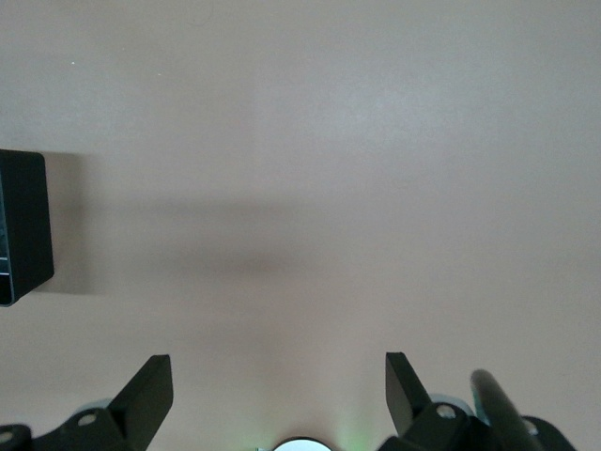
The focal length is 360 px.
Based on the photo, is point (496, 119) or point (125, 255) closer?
point (496, 119)

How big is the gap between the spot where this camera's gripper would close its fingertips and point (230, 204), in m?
0.471

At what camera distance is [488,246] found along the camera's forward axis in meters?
0.610

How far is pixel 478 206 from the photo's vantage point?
59.6cm

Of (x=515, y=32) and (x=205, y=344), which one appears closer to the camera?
(x=515, y=32)

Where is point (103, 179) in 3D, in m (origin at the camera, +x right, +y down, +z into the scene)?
(-0.337, -0.080, 0.611)

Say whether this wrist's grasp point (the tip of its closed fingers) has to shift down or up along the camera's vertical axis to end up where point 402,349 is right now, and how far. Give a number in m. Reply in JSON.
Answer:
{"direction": "down", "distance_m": 0.161}

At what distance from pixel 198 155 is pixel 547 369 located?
28.42 inches

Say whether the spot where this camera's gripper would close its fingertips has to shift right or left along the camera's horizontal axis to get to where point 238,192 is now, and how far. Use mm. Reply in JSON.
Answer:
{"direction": "left", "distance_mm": 97}

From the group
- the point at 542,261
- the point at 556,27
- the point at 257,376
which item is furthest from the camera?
the point at 257,376

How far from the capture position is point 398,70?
1.831 ft

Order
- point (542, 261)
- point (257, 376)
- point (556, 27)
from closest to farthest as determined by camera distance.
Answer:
point (556, 27) < point (542, 261) < point (257, 376)

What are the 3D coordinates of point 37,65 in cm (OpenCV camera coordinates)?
(-42.5, -25.9, 57.6)

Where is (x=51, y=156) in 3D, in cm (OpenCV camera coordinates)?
(-42.3, -11.8, 60.4)

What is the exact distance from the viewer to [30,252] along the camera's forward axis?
22.69 inches

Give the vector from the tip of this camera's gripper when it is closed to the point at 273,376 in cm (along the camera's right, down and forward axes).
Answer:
(-4.4, 21.9, 51.2)

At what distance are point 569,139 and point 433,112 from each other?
221 mm

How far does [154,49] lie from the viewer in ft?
1.852

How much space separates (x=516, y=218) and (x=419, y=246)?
0.164 metres

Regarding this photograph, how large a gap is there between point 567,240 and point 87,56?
2.747ft

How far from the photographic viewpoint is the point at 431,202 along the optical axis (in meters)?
0.598

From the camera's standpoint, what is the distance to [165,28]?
558 millimetres

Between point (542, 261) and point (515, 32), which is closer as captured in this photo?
point (515, 32)

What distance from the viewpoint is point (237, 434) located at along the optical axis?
0.705 meters

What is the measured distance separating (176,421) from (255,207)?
456 millimetres

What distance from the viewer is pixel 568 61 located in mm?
546

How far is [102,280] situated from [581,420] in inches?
36.06
